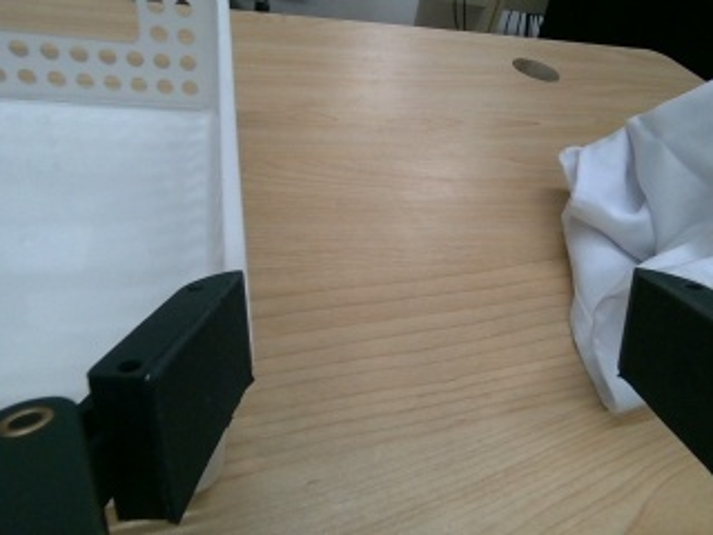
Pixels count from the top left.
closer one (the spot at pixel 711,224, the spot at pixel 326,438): spot at pixel 326,438
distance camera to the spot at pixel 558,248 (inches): 10.8
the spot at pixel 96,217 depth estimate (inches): 9.0
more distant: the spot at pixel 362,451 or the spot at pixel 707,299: spot at pixel 362,451
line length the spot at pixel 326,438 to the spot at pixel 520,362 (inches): 3.7
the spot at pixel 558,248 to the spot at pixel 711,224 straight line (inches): 3.0
